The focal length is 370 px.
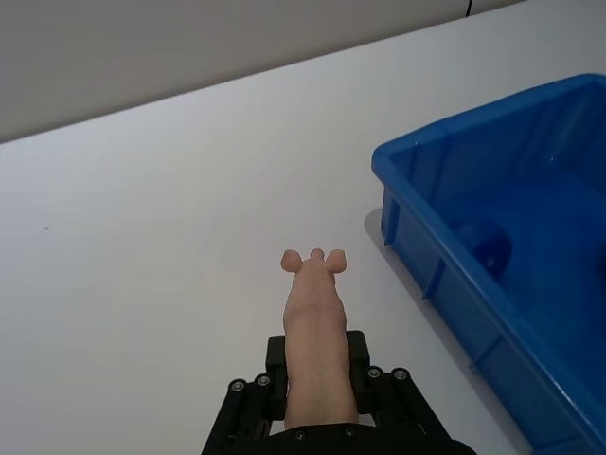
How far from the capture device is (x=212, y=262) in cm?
25.9

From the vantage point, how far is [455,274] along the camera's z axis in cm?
16.7

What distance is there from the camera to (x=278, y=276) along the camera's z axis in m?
0.251

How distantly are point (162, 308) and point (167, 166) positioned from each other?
0.435 ft

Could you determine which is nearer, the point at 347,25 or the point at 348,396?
the point at 348,396

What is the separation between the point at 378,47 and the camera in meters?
0.420

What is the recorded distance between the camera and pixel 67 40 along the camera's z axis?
32.3 cm

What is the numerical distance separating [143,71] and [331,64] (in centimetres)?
19.4

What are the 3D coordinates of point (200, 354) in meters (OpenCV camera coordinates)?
(-0.062, 0.078, 0.221)

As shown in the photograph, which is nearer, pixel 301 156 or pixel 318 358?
pixel 318 358

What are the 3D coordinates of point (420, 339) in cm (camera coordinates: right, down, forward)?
(6.9, 6.9, 22.1)

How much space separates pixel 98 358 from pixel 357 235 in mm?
182

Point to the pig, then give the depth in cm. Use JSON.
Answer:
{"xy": [314, 334], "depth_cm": 15.5}

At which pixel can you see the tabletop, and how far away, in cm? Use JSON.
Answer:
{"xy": [143, 218], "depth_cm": 28.4}

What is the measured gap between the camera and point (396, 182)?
19.7cm

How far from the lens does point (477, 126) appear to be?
225 mm

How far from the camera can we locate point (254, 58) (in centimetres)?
40.0

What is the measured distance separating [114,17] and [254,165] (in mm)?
182

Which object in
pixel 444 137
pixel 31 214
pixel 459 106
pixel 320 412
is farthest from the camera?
pixel 459 106
